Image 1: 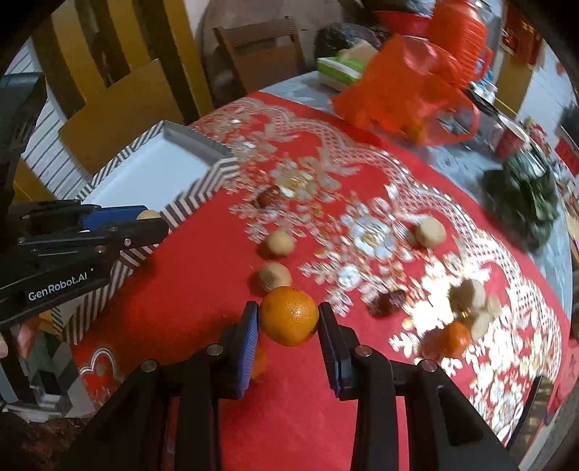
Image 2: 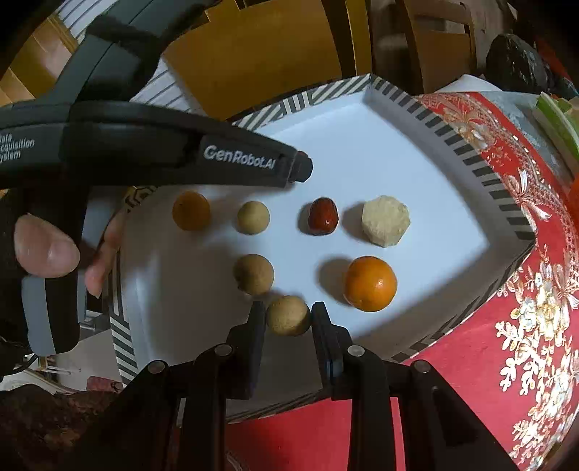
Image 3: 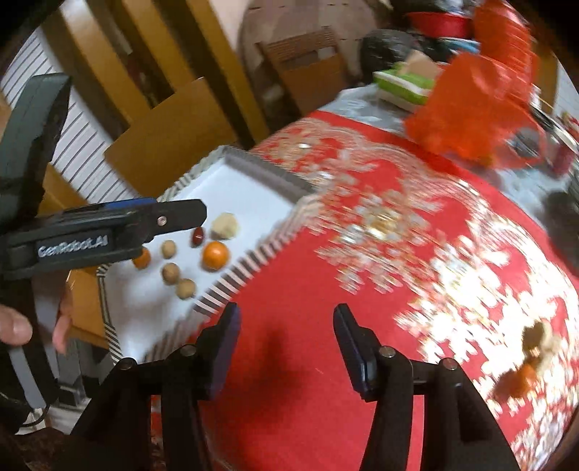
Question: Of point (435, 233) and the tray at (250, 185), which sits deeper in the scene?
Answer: The tray at (250, 185)

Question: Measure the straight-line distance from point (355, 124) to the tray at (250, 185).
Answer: 0.224 meters

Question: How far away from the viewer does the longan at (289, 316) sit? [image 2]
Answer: 0.112 meters

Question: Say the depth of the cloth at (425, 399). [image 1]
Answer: 0.046 meters

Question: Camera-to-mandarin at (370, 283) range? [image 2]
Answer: 0.109 meters

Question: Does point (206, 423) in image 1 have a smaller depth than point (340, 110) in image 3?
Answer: Yes

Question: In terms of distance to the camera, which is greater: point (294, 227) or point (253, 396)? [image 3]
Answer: Point (294, 227)

